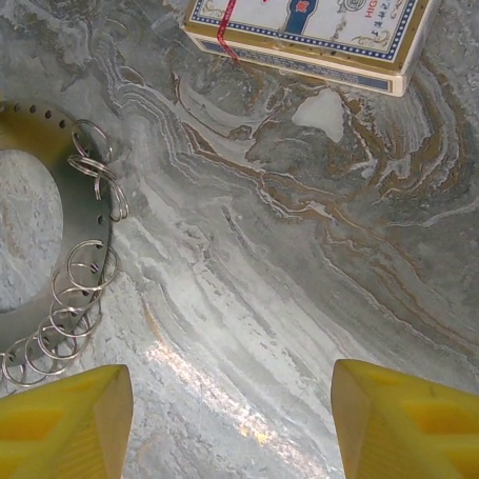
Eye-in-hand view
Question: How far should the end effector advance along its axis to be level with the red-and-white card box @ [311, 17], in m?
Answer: Roughly 0.094 meters

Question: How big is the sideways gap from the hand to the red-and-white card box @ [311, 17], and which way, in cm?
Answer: Right by 2.9 centimeters

